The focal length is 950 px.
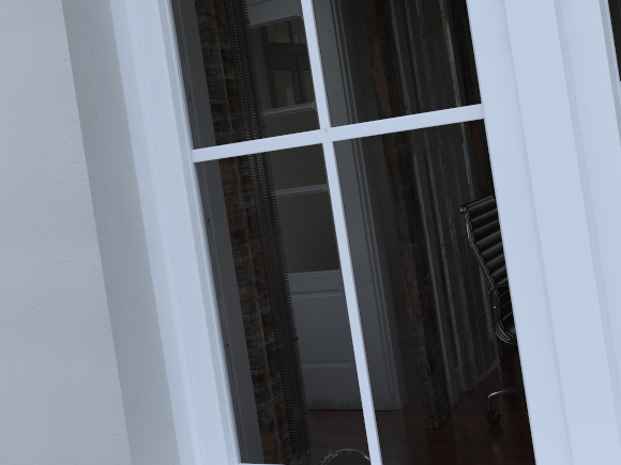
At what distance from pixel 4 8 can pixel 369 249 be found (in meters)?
3.09

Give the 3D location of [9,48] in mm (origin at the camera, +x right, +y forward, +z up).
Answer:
(-636, 1965, 388)

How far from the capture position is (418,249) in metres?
4.50

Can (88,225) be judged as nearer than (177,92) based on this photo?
No

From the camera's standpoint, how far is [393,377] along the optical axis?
4911mm

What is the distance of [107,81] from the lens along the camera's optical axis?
164 cm

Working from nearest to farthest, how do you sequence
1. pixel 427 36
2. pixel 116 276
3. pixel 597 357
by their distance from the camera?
1. pixel 597 357
2. pixel 116 276
3. pixel 427 36

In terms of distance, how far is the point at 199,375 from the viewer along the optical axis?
5.60 feet

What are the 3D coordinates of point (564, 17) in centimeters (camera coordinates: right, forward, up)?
(36, 132, 30)

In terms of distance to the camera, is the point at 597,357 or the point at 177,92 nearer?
the point at 597,357

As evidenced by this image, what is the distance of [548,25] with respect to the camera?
1.32 metres

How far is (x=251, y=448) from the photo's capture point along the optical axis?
10.8 feet

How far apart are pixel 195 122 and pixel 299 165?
183cm

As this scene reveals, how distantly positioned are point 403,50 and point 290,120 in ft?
2.30

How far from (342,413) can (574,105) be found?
3842 millimetres

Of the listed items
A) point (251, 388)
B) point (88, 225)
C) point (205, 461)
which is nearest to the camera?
point (205, 461)

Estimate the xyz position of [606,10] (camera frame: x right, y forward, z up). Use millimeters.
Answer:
(413, 1308, 310)

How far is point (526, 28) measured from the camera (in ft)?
4.37

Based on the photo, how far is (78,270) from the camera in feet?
6.44

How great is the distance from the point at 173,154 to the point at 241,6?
1878 millimetres

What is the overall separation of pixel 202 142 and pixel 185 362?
1.58 meters

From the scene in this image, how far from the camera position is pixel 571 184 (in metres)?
1.34
